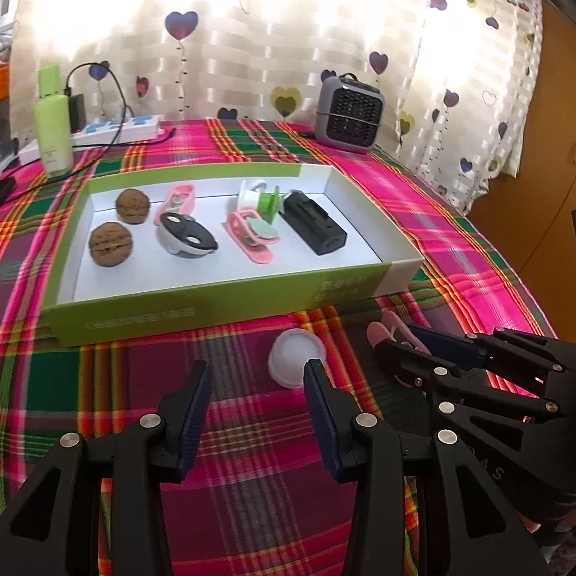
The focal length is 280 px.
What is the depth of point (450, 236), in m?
0.280
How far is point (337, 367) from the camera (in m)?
0.150
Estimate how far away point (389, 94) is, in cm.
47.8
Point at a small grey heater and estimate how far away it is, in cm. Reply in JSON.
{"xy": [351, 106], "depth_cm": 35.8}
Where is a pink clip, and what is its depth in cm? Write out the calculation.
Pixel: (238, 228)
Endpoints: (232, 212), (273, 257)
Size in the image = √((273 − 232)² + (257 − 212)²) = 61 px
Actual size ≈ 4.4 cm
Distance from the camera = focal length × actual size / size in the image = 280 × 4.4 / 61 = 20.2 cm
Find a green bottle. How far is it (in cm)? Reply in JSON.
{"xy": [52, 126], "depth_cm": 22.1}
